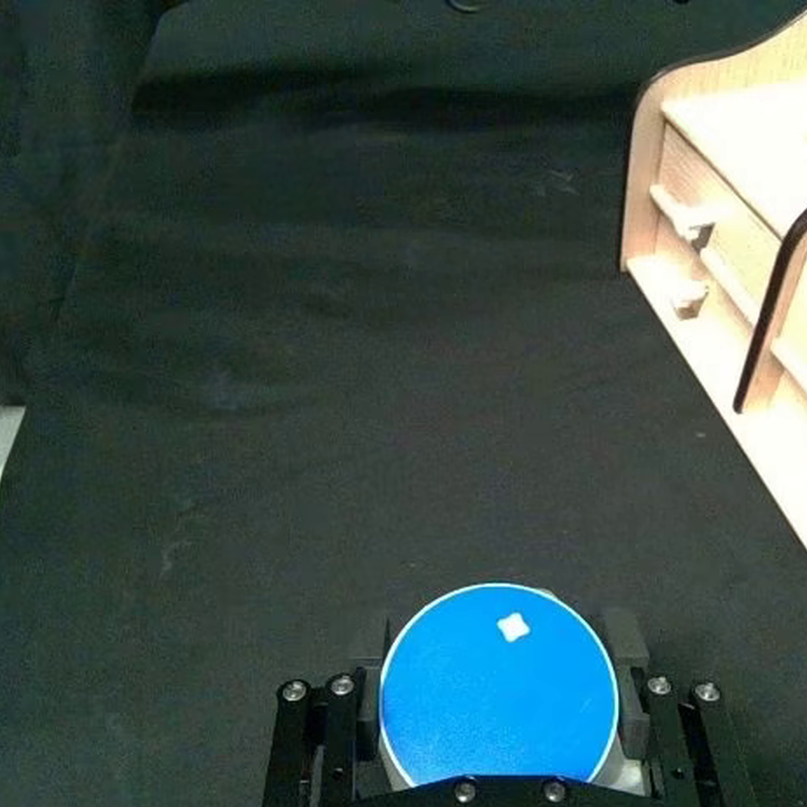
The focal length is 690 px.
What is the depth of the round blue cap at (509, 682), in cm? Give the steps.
Real size ≈ 4.7 cm
Edge pixels: (382, 686), (614, 679)
Size in the image = sqrt((614 - 382)^2 + (686 - 679)^2) = 232 px
Depth = focal length * real size / size in the image = 690 * 4.7 / 232 = 14.0 cm
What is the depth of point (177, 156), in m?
0.466
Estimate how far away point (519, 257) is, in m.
0.358
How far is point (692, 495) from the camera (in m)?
0.251
